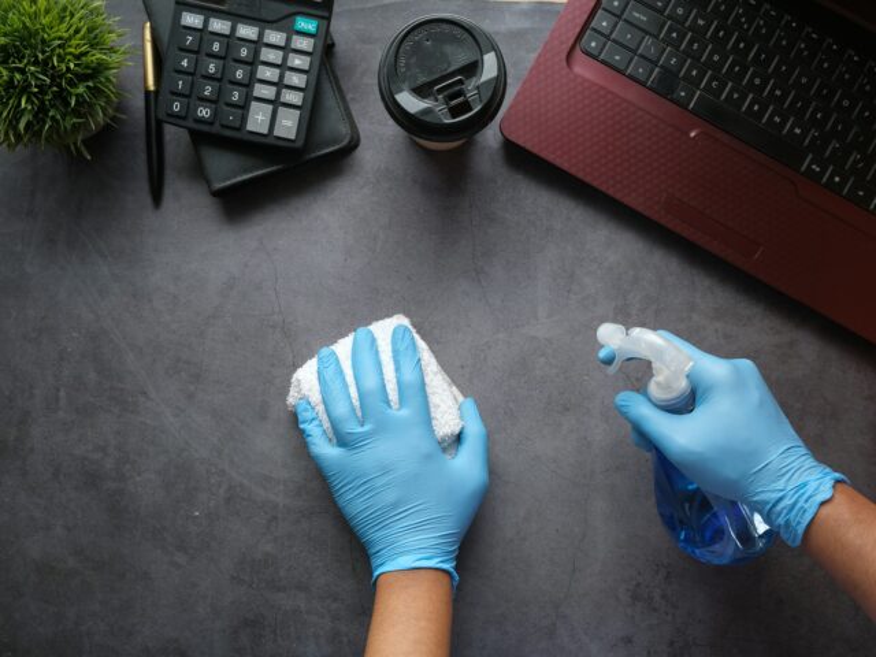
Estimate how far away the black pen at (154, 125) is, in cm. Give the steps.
Edge pixels: (149, 21), (157, 207)
True size parallel to the image plane: about 20.9 cm
Size in the image = sqrt((157 - 149)^2 + (207 - 21)^2) = 186 px
Focal length: about 740 px
Distance from the camera = focal length * true size / size in the image = 740 * 20.9 / 186 = 83.2 cm
